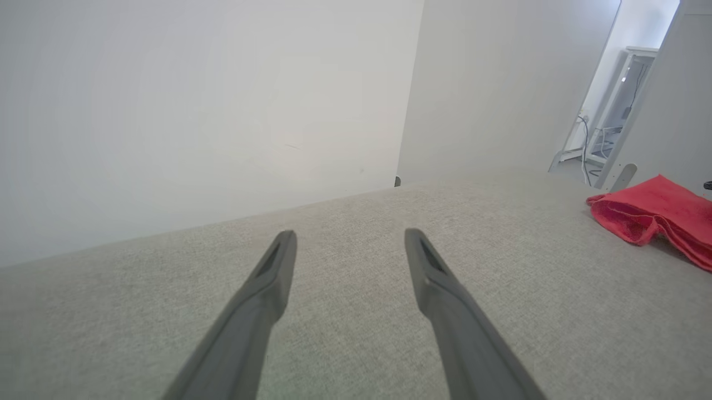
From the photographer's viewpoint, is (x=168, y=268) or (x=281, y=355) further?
(x=168, y=268)

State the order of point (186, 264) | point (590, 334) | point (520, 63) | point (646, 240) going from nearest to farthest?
1. point (590, 334)
2. point (186, 264)
3. point (646, 240)
4. point (520, 63)

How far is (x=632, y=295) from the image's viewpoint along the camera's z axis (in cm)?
20.8

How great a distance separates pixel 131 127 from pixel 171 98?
63 millimetres

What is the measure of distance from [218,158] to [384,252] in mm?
322

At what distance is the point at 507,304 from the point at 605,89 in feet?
6.414

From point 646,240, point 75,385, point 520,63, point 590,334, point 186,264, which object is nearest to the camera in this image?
point 75,385

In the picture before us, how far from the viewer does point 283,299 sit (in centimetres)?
8.1

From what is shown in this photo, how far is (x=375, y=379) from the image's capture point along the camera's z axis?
138 millimetres

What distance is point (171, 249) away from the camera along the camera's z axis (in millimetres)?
229

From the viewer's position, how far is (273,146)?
46.4 centimetres

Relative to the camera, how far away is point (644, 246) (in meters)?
0.276

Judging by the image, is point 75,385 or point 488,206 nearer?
point 75,385

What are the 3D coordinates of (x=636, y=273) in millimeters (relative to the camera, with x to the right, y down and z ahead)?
(255, 78, 235)

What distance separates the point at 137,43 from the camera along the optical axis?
319 millimetres

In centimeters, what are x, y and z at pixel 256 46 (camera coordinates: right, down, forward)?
(-14.4, -20.5, 39.0)

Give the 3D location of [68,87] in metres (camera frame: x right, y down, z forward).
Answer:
(-0.335, -0.117, 0.299)

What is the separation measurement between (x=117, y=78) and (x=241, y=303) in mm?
399

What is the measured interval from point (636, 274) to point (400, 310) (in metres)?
0.231

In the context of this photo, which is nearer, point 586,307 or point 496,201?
point 586,307

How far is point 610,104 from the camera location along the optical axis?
152.6cm

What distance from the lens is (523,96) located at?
812mm
